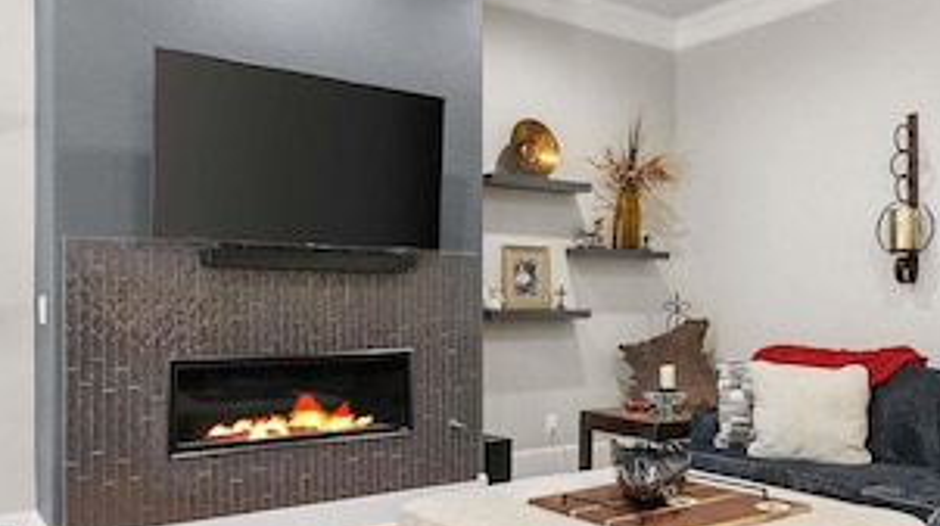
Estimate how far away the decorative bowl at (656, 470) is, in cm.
286.9
